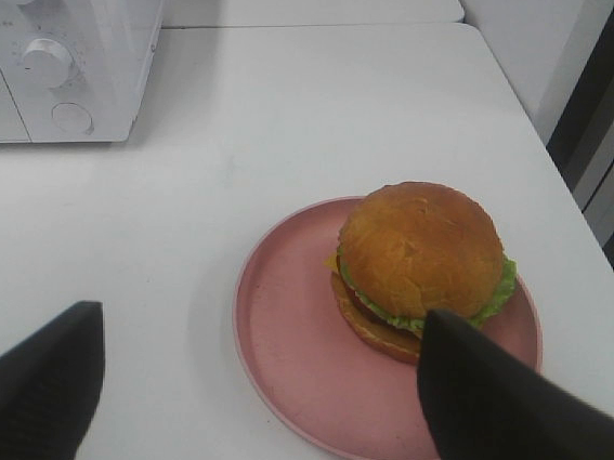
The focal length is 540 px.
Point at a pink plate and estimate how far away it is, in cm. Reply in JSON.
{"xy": [289, 340], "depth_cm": 38.3}
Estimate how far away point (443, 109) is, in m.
0.573
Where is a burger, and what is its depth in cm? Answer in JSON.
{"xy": [420, 249], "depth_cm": 32.3}
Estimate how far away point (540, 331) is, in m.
0.364
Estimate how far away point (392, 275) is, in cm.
32.6
